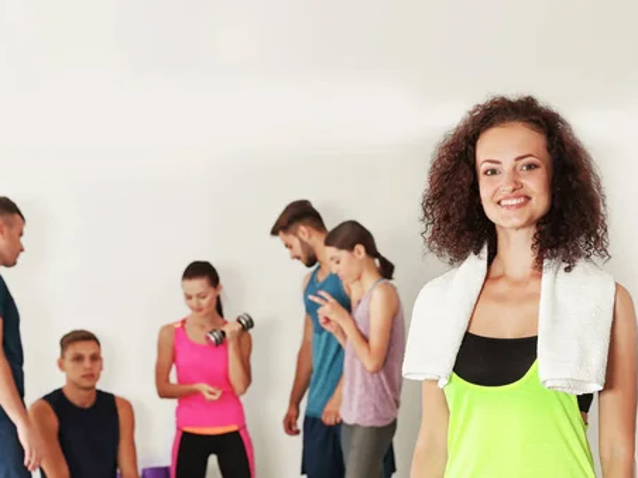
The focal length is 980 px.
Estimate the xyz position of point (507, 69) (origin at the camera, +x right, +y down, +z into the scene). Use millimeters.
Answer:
(670, -602, 3506)

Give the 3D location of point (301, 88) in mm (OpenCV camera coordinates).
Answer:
(-61, -524, 3410)

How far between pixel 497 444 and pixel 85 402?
1.77 metres

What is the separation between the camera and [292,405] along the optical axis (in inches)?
133

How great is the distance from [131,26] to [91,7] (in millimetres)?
147

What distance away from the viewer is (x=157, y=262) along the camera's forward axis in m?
3.33

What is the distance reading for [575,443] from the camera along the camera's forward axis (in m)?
1.82

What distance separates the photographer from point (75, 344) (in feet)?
10.6

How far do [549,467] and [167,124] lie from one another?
6.45ft

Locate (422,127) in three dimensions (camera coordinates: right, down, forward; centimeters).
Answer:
(36, -39, 346)

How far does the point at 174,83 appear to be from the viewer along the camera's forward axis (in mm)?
3335

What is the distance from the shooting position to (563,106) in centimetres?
351

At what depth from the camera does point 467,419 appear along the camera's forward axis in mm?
1869

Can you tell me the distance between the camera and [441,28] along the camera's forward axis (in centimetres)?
349

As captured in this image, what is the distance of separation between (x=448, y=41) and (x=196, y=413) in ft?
5.12

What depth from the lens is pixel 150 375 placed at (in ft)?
10.8

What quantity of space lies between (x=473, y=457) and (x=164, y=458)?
170 cm

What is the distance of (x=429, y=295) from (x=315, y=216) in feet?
4.53
